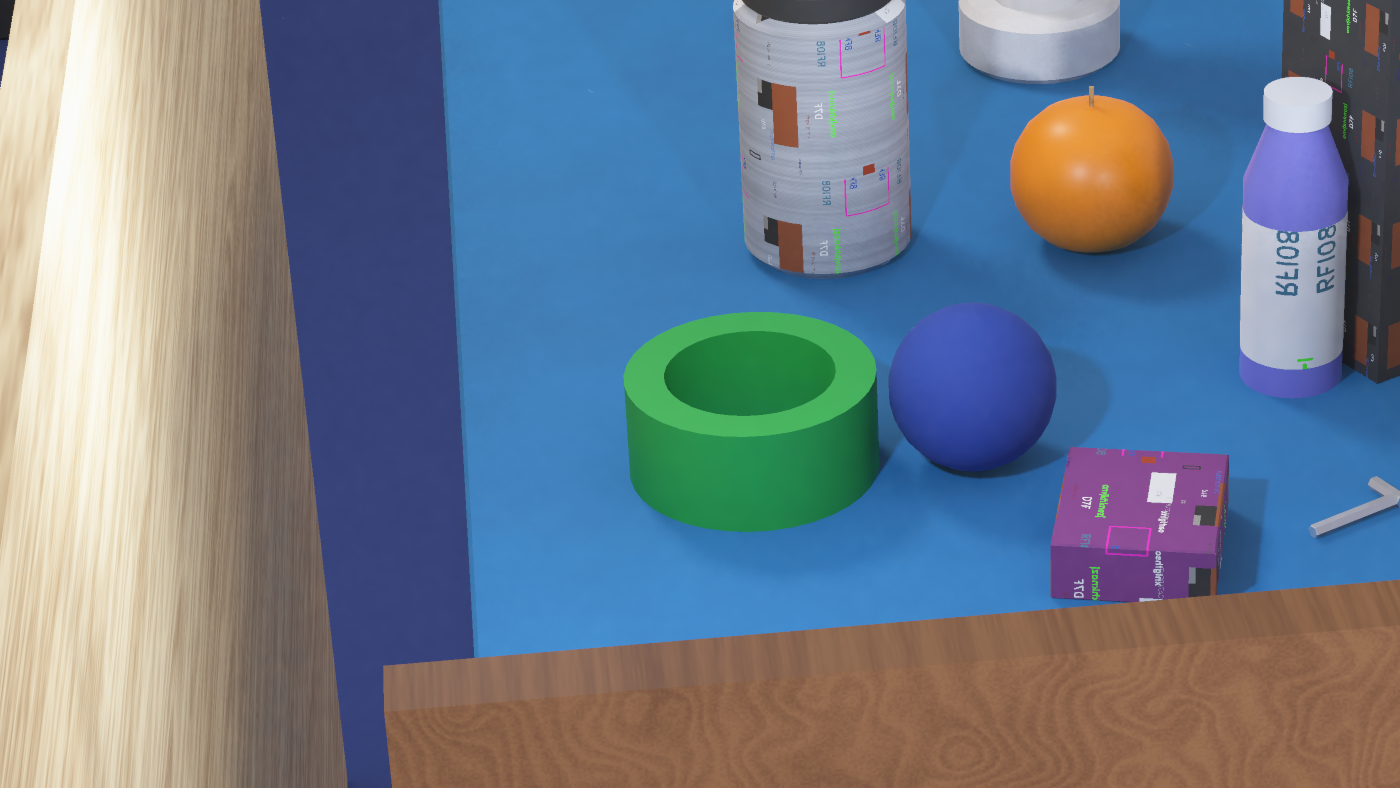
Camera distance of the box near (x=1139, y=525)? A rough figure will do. 169 centimetres from the camera.
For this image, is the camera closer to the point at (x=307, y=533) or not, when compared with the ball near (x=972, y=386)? No
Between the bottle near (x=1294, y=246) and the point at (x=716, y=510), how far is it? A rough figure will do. My estimate is 29 centimetres.
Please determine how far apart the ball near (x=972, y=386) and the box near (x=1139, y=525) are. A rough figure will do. Roughly 10 centimetres.
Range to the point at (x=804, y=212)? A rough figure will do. That's 193 centimetres.
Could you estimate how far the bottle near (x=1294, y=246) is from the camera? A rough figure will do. The bottle near (x=1294, y=246) sits about 179 centimetres away.
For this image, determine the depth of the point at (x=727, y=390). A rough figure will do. 182 centimetres from the camera.
